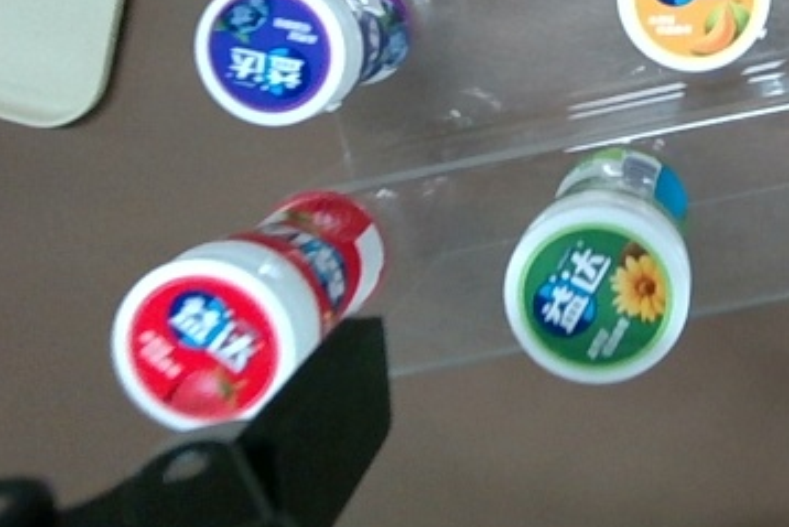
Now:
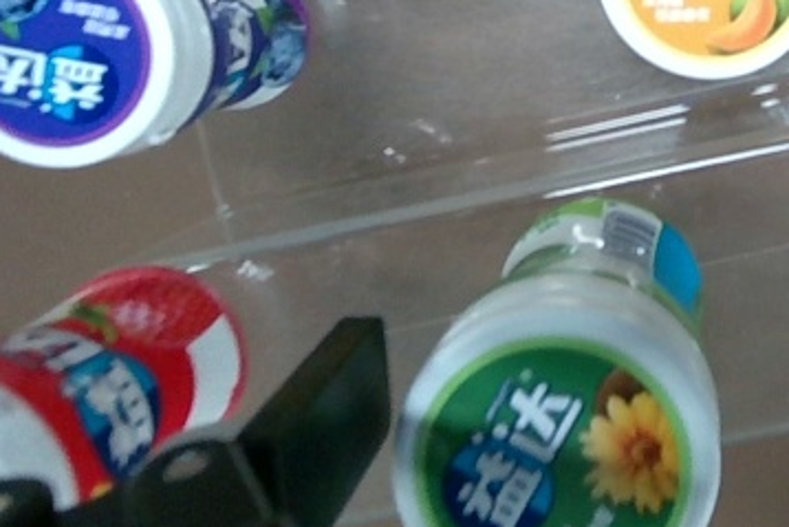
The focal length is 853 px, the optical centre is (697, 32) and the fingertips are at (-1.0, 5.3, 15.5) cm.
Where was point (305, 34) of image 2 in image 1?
[407, 30]
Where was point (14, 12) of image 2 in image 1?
[245, 26]
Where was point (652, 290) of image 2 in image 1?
[653, 202]
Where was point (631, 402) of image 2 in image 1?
[638, 259]
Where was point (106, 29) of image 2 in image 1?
[303, 37]
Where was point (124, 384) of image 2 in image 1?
[329, 258]
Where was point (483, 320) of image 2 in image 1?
[555, 215]
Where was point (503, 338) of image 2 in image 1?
[566, 224]
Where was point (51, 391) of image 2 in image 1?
[298, 257]
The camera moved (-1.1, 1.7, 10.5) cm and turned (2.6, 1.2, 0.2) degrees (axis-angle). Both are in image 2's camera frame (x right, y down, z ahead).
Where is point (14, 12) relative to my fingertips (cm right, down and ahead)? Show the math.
Match in image 1: (245, 26)
Lens distortion: small
With the camera's turn undone = (245, 26) rotated by (-2.6, -1.2, -0.2) degrees = (222, 67)
Shift in x = 222 - 14 = 208 px
Pixels from centre = 222 - 697 = -475 px
Depth = (focal length · move right - pixels from centre · move ahead) / shift = (853 · (-1.1) - (-475) · 10.5) / 208 = (-938.3 - (-4987.5)) / 208 = 4049.2 / 208 = 19.5 cm
Right of the camera ≈ -15.8 cm
Down from the camera ≈ -0.5 cm
From the fingertips = (right, down, depth) - fingertips = (-15.8, -0.5, 19.5) - (-1.0, 5.3, 15.5) = (-14.8, -5.8, 4.0) cm
Would the fingertips close on that exact spot? no
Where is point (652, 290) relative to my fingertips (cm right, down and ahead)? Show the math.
Match in image 1: (653, 202)
Lens distortion: small
With the camera's turn undone = (653, 202) rotated by (-2.6, -1.2, -0.2) degrees = (635, 243)
Shift in y = 243 - 290 = -47 px
Pixels from centre = 243 - 32 = 211 px
Depth = (focal length · move down - pixels from centre · move ahead) / shift = (853 · 1.7 - 211 · 10.5) / (-47) = (1450.1 - 2215.5) / (-47) = -765.4 / (-47) = 16.3 cm
Right of the camera = (x - centre x) · depth / focal length = (652 - 697) · 16.3 / 853 = -0.9 cm
Down from the camera = (y - centre y) · depth / focal length = (290 - 32) · 16.3 / 853 = 4.9 cm
From the fingertips = (right, down, depth) - fingertips = (-0.9, 4.9, 16.3) - (-1.0, 5.3, 15.5) = (0.1, -0.4, 0.8) cm
Would the fingertips close on that exact spot? maybe
